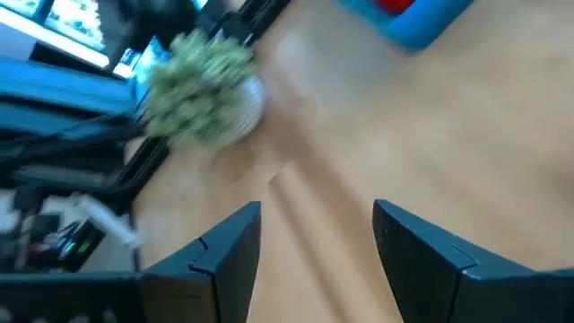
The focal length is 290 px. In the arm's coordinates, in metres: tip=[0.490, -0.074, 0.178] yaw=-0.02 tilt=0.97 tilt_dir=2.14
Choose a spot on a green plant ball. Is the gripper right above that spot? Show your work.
Green plant ball: at (202, 85)
Spot straight below the gripper: (441, 250)
Gap right in the image ≈ -0.185 m
Gap up in the image ≈ 0.178 m
Image right, in the arm's axes = (cos(yaw), sin(yaw)) = (cos(-0.02), sin(-0.02)) = (1.000, -0.020)
Image up, in the arm's axes = (-sin(yaw), cos(yaw)) = (0.020, 1.000)
Move = gap right × image right + gap up × image up = -0.185 × (1.000, -0.020) + 0.178 × (0.020, 1.000) = (-0.181, 0.182) m
Target = tip + move = (0.490, -0.074) + (-0.181, 0.182) = (0.309, 0.108) m
Length of the move = √((-0.181)² + 0.182²) = 0.257 m
Lined up (within 0.02 m)? 0.257 ≥ 0.02, so no
